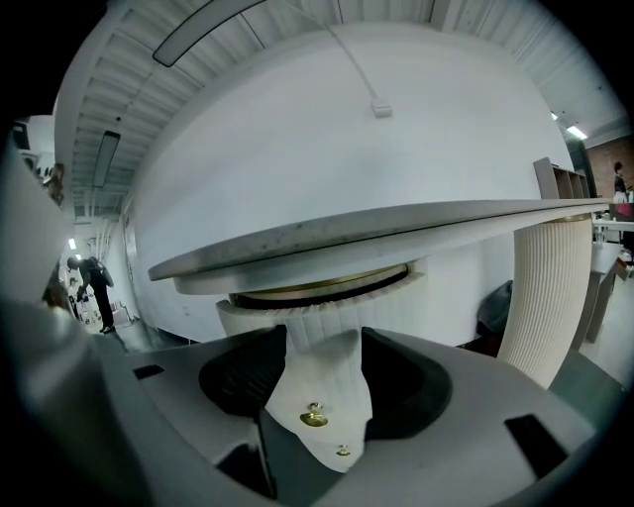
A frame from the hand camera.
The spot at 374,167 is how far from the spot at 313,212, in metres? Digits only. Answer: 0.332
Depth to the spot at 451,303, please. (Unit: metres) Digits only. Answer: 0.550
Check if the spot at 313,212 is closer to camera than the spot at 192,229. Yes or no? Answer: yes
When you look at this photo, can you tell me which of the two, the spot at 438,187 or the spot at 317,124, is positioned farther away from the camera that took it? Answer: spot at 317,124
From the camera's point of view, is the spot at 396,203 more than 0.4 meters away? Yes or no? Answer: yes
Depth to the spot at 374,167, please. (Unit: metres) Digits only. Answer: 0.569
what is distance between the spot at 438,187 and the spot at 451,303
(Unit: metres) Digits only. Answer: 0.536
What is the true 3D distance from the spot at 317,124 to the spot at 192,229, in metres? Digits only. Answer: 1.018
